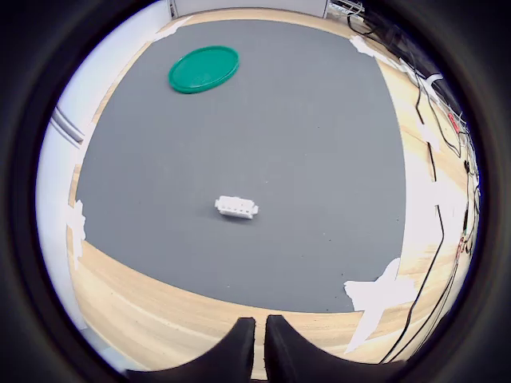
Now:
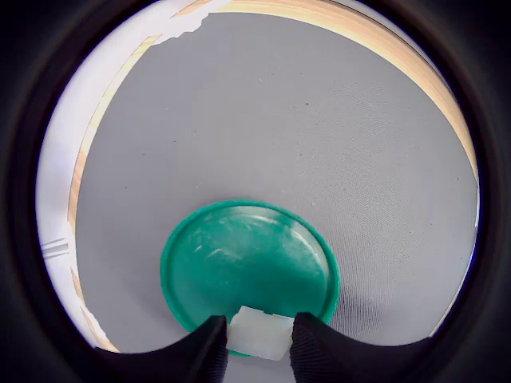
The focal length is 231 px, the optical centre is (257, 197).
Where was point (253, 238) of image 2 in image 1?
[203, 53]
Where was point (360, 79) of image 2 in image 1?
[235, 26]
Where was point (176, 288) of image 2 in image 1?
[174, 76]
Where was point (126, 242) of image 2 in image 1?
[148, 82]
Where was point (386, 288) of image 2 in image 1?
[263, 54]
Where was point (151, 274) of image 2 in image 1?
[160, 83]
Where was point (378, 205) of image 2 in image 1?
[245, 41]
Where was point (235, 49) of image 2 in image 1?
[192, 32]
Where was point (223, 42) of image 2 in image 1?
[187, 32]
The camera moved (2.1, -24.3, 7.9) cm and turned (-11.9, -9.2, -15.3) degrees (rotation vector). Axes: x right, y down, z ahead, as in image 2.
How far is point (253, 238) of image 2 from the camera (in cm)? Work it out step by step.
In image 1: (203, 53)
Lens distortion: too large to triangulate
Estimated depth ~ 9.2 cm
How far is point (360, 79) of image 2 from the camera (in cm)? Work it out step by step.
In image 1: (235, 26)
Lens distortion: too large to triangulate
Estimated depth ~ 8.8 cm
